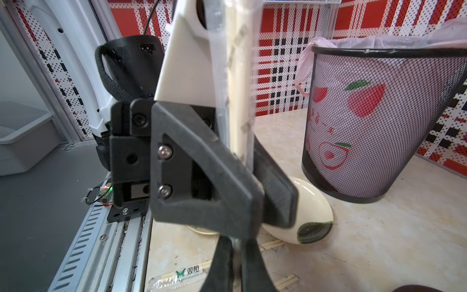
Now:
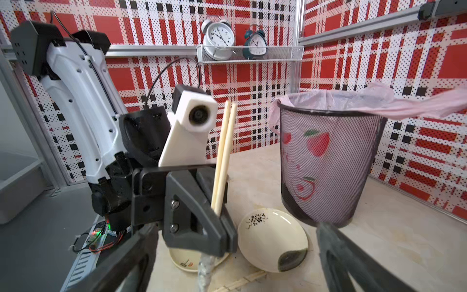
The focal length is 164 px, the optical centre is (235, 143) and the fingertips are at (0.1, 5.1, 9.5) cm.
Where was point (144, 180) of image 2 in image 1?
[134, 111]
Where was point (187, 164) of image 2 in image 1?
[192, 103]
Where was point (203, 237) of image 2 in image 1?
[213, 203]
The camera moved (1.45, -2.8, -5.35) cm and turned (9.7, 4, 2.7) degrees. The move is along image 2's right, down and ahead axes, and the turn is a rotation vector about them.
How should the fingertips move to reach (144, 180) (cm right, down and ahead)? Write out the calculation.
Same point in image 1: (134, 111)
Lens distortion: small, but non-square pixels can throw off triangulation
Depth by eye ≈ 14.7 cm
Right of the camera ≈ -8.2 cm
Down from the camera ≈ 3.1 cm
From the fingertips = (right, down, depth) - fingertips = (-8.2, 3.1, 14.7) - (0.1, 5.1, 9.5) = (-8.3, -2.0, 5.2) cm
If I closed now, would that point be between the fingertips? no
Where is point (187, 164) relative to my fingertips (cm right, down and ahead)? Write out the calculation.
Same point in image 1: (192, 103)
Lens distortion: small, but non-square pixels can throw off triangulation
Depth by eye ≈ 19.1 cm
Right of the camera = (x - centre x) * depth / focal length = (187 - 235) * 19.1 / 164 = -5.6 cm
Down from the camera = (y - centre y) * depth / focal length = (164 - 143) * 19.1 / 164 = 2.4 cm
From the fingertips = (right, down, depth) - fingertips = (-5.6, 2.4, 19.1) - (0.1, 5.1, 9.5) = (-5.7, -2.7, 9.6) cm
If I closed now, would that point be between the fingertips? no
